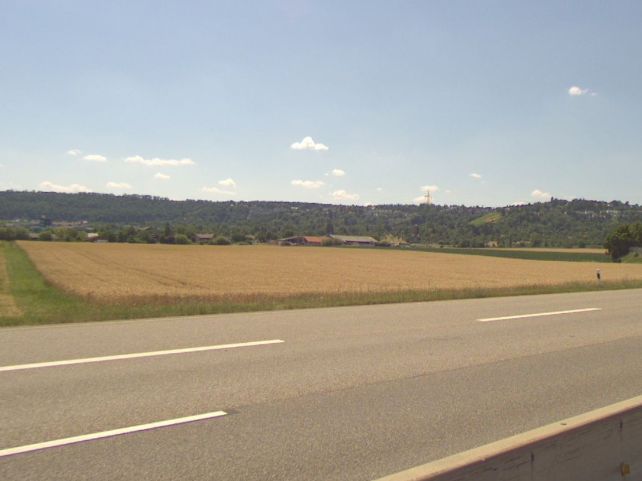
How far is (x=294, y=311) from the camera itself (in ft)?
52.1

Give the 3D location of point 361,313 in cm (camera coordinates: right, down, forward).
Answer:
(109, 186, 1551)

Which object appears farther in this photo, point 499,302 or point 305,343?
point 499,302

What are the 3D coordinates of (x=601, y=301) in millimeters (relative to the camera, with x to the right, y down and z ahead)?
(9634, 2016, 19580)

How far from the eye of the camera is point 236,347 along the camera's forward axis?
967 cm

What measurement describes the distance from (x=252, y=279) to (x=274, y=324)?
3393 centimetres

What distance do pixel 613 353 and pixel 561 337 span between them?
1.81 m

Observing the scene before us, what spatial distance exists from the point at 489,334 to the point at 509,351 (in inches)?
86.1

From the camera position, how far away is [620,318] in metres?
14.3

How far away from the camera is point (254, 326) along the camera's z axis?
12.5 metres

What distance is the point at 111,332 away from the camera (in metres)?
11.5

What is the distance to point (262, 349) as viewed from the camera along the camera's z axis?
9.49 m

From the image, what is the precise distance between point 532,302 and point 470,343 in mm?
10169

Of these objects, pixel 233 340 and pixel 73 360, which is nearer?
pixel 73 360

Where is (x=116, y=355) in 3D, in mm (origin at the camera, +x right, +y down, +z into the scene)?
(-3056, 1667, 8961)

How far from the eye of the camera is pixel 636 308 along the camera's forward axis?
17.4 metres

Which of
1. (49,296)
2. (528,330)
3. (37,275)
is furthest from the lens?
(37,275)

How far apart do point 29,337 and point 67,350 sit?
193 centimetres

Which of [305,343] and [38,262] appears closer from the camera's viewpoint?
[305,343]

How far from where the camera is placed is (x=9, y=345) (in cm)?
988

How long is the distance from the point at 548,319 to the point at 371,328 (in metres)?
4.89

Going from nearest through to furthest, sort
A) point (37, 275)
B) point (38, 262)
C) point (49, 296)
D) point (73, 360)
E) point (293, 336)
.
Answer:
1. point (73, 360)
2. point (293, 336)
3. point (49, 296)
4. point (37, 275)
5. point (38, 262)

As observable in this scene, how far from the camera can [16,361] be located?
8.50 m
